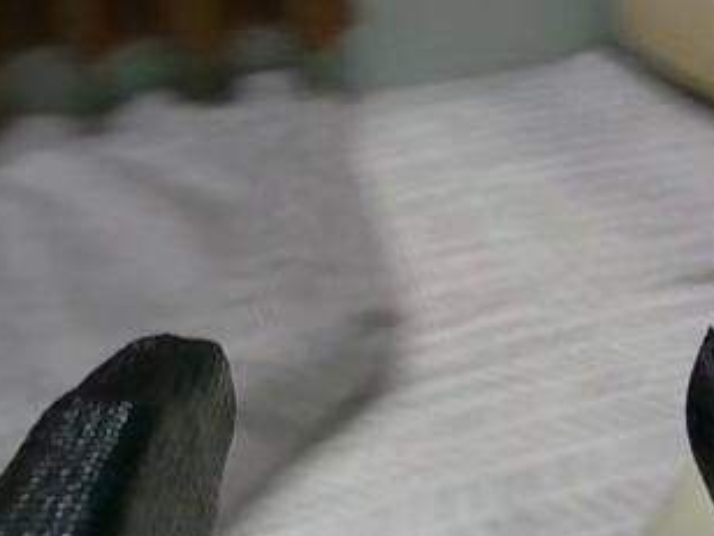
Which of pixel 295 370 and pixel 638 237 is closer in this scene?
pixel 295 370

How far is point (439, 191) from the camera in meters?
0.946

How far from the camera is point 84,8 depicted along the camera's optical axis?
104.8cm

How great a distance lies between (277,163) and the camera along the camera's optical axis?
0.989 metres

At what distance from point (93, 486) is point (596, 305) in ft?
2.286

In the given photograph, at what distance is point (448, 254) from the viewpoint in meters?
0.837

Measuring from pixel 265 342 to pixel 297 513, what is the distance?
11.7 centimetres

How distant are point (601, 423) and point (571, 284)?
188 millimetres

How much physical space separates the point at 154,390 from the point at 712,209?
84.2 centimetres

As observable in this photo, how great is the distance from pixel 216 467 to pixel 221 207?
83.0 cm

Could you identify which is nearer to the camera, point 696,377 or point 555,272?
point 696,377

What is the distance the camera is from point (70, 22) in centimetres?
105.3

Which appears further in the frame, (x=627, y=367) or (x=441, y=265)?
(x=441, y=265)

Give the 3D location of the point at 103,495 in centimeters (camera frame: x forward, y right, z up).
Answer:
(6.8, -1.8, -1.6)

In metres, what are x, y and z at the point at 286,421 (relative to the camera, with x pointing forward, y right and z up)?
(0.596, -0.044, -0.097)

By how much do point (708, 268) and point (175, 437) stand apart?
75.0 centimetres

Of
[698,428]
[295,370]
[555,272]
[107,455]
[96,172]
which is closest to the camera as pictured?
[107,455]

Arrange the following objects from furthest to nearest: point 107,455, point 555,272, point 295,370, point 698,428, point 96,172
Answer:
point 96,172 > point 555,272 > point 295,370 > point 698,428 > point 107,455

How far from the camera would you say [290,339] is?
630 mm

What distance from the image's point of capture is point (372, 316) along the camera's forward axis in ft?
2.355

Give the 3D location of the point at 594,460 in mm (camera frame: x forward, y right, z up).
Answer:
(572, 148, -120)

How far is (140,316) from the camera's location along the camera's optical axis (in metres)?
0.773

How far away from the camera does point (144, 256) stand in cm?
86.0
